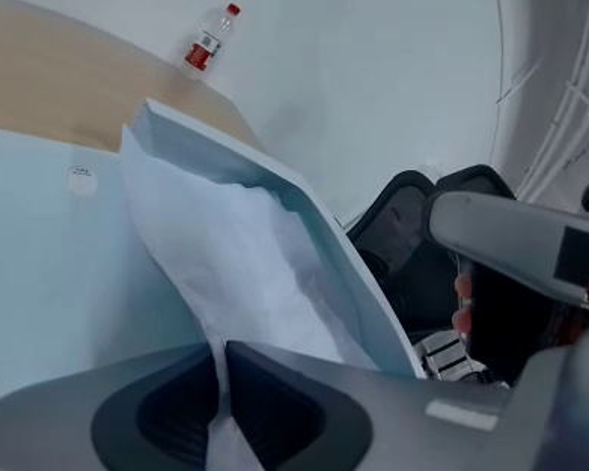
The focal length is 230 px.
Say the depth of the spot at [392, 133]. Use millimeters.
1202 mm

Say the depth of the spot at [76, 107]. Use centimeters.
13.4 cm

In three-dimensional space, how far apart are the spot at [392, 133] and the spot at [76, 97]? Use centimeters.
136.7 cm

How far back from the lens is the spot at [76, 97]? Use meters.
0.140 m

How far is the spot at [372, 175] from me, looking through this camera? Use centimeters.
144.7 cm

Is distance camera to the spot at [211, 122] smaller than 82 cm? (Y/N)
Y

